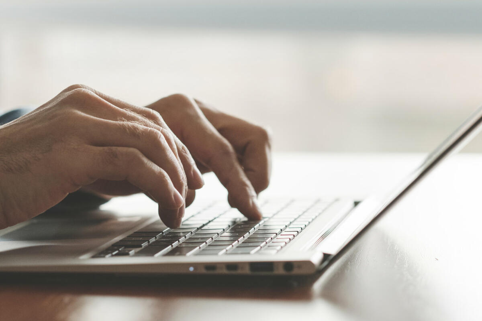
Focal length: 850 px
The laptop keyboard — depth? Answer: 63.8 cm
